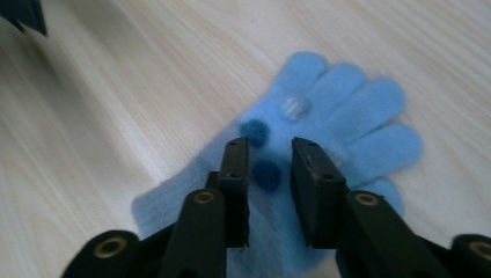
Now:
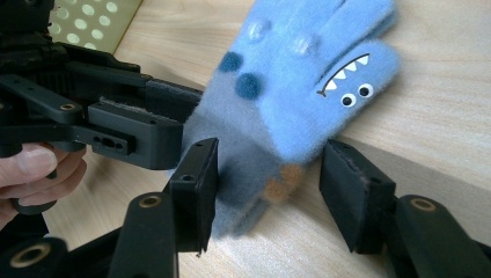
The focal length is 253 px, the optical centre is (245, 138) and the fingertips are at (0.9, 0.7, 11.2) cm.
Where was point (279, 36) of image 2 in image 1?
[314, 127]
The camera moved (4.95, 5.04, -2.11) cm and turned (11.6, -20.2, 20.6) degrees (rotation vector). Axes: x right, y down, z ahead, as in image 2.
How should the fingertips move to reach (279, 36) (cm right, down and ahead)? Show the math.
In image 1: (314, 127)
Lens distortion: small
Without the rotation = (314, 127) rotated by (-11.6, 20.2, -20.6) degrees = (423, 134)
Disparity in x = 423 - 279 = 144 px
Pixels from centre = 423 - 245 = 178 px
Depth = (focal length * move right - pixels from centre * move ahead) / disparity = (253 * 4.95 - 178 * (-2.11)) / 144 = (1252.35 - (-375.58)) / 144 = 1627.93 / 144 = 11.3 cm
Right of the camera = (x - centre x) * depth / focal length = (279 - 245) * 11.3 / 253 = 1.5 cm
Down from the camera = (y - centre y) * depth / focal length = (36 - 138) * 11.3 / 253 = -4.6 cm
From the fingertips = (right, down, depth) - fingertips = (1.5, -4.6, 11.3) - (0.9, 0.7, 11.2) = (0.6, -5.3, 0.1) cm
Between the fingers? no
